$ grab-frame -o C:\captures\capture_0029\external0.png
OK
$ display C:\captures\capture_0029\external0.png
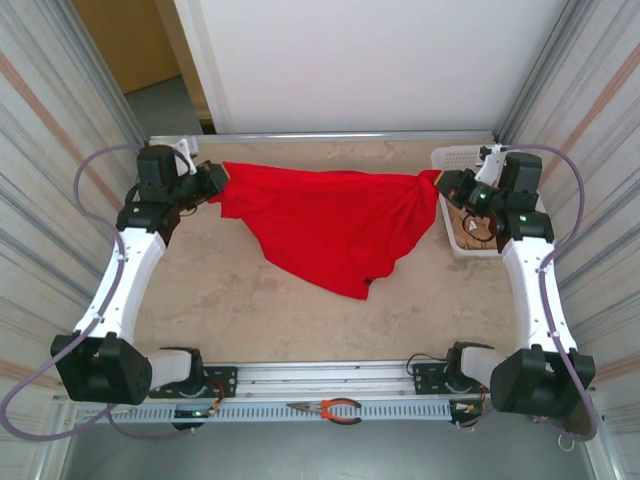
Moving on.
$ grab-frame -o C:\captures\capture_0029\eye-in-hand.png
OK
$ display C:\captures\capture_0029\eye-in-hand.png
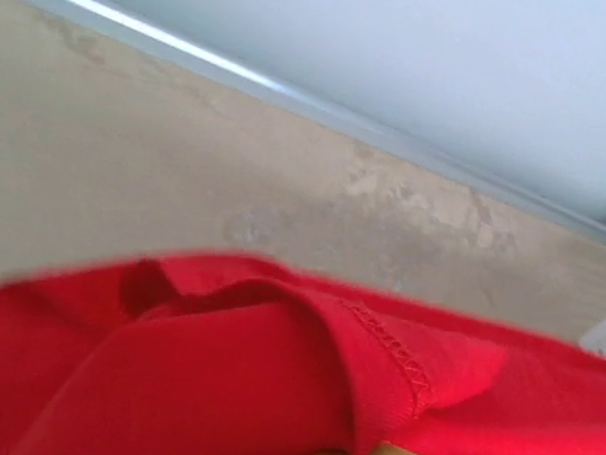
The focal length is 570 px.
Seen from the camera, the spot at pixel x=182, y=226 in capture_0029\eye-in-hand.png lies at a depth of 42.8 cm.
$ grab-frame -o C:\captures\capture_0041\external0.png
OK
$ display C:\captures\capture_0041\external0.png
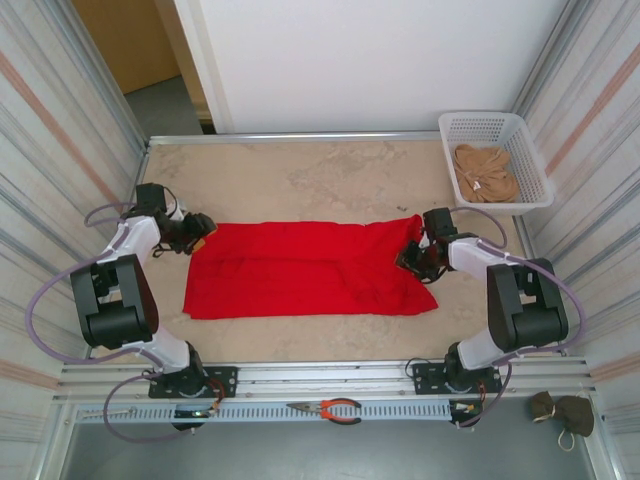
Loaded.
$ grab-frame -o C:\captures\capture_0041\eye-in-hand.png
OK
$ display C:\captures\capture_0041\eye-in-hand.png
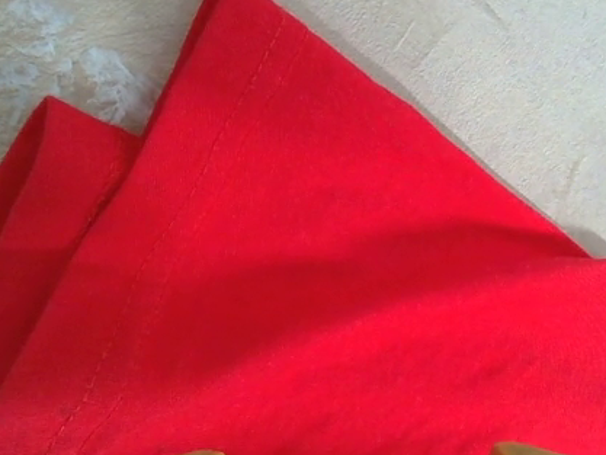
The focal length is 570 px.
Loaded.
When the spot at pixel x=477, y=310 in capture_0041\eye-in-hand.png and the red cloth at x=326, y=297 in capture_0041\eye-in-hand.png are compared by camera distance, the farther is the spot at pixel x=477, y=310 in capture_0041\eye-in-hand.png.
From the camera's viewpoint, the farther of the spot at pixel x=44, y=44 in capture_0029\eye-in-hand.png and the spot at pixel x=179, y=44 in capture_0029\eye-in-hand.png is the spot at pixel x=179, y=44 in capture_0029\eye-in-hand.png.
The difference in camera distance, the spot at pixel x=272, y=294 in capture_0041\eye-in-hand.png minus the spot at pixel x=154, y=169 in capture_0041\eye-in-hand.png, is 2.2 cm.
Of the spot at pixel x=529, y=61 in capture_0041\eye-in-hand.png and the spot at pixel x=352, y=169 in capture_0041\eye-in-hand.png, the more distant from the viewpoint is the spot at pixel x=529, y=61 in capture_0041\eye-in-hand.png.
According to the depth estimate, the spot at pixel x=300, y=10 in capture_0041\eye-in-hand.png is 14.6 cm from the camera.
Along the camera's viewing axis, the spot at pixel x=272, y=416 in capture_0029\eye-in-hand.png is 9.4 cm out.
